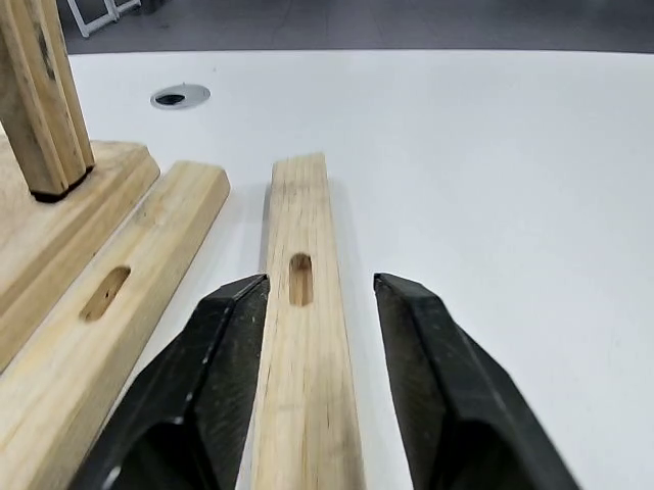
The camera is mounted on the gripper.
<question>how far is it the spot at pixel (x=72, y=105) to the spot at pixel (x=94, y=362)
Give it in cm.</question>
<answer>14.7 cm</answer>
<question>Which is closer to where the photo was taken from, the spot at pixel (x=147, y=196) or the spot at pixel (x=94, y=362)?</question>
<answer>the spot at pixel (x=94, y=362)</answer>
<question>Please tell me the depth of the spot at pixel (x=50, y=68) as seen from the camera. Give it in cm.</question>
<answer>15.5 cm</answer>
<question>Guess how far the spot at pixel (x=260, y=225) is from the lens. Give it in cm.</question>
<answer>20.3 cm</answer>
<question>Depth of the spot at pixel (x=48, y=298) from the viewer, in cm?</question>
<answer>15.2 cm</answer>
